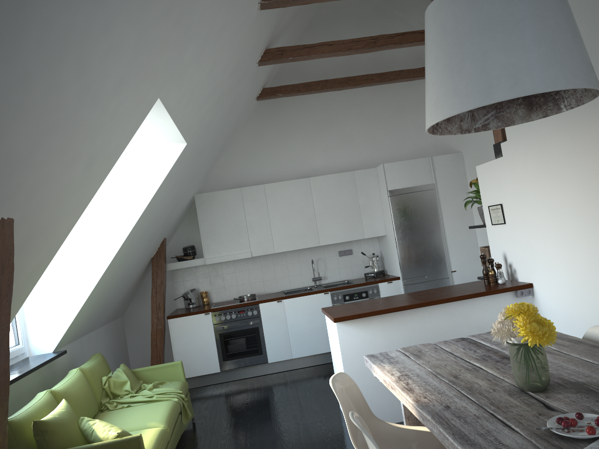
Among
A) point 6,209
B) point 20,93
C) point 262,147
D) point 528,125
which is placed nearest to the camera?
point 20,93

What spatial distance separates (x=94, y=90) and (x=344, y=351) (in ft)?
8.99

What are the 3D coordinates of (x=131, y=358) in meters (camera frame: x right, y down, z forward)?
(-2.24, 1.78, 6.91)

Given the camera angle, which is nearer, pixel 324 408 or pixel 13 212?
pixel 13 212

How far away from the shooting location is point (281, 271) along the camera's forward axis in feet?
23.5

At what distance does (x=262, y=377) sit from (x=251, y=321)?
2.25 ft

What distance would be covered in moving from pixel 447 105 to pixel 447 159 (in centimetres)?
482

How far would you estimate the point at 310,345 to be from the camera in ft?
21.0

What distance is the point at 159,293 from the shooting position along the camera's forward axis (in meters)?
6.39

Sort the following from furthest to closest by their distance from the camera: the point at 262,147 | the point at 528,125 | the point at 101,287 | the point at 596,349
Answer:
the point at 262,147
the point at 101,287
the point at 528,125
the point at 596,349

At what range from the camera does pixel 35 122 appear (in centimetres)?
205

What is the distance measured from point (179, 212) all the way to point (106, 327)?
160 centimetres

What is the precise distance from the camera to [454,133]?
8.24 ft

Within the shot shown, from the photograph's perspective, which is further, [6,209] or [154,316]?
[154,316]

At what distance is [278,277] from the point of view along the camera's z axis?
7145 millimetres

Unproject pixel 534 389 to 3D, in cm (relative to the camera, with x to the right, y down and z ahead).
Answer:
(97, 68, 215)

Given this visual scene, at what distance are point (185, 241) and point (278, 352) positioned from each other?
1981 millimetres

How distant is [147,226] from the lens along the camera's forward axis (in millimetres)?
5100

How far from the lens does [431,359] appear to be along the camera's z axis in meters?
2.94

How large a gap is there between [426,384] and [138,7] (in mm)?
2186

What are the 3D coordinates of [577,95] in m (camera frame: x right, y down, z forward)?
(1.21, -0.56, 2.25)

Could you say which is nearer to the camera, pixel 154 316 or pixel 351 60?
pixel 154 316

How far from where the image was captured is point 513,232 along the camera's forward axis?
444 centimetres
